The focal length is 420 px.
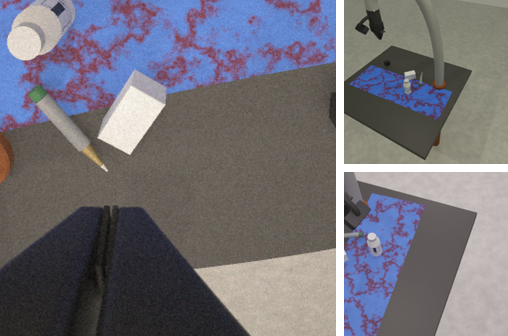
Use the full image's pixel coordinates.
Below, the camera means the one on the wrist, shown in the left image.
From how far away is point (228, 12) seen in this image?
0.40 meters

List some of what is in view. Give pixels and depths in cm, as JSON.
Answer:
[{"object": "block", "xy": [133, 112], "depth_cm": 42.3}, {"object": "bottle", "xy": [41, 25], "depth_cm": 33.0}, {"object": "marker", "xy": [64, 124], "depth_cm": 46.1}]

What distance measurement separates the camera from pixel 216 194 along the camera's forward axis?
0.54 metres

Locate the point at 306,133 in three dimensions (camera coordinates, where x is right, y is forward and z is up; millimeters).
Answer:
(164, 482, 41)

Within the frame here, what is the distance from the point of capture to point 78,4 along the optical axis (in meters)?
0.40

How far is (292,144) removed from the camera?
49.2 centimetres

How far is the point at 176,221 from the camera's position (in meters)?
0.57

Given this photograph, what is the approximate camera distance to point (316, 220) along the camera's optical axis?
56.3cm

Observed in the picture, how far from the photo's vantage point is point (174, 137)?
0.49m

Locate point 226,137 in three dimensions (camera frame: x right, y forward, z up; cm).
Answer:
(6.8, 48.9, 3.5)

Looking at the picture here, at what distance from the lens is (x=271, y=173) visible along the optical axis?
518 mm
